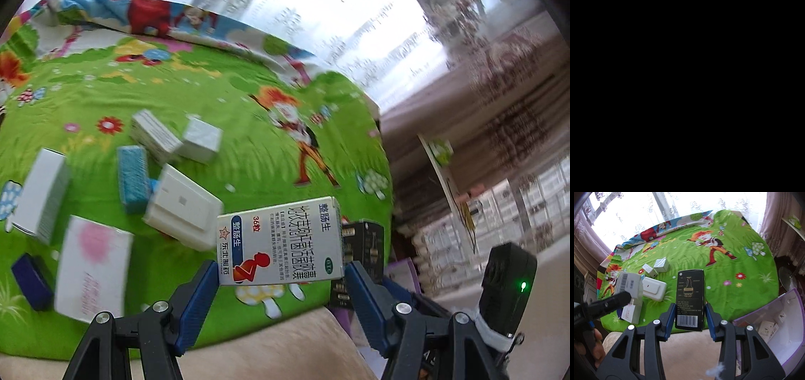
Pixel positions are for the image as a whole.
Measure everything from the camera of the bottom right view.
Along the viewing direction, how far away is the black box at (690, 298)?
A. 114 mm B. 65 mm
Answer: A. 114 mm
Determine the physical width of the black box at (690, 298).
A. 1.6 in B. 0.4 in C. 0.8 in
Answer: A. 1.6 in
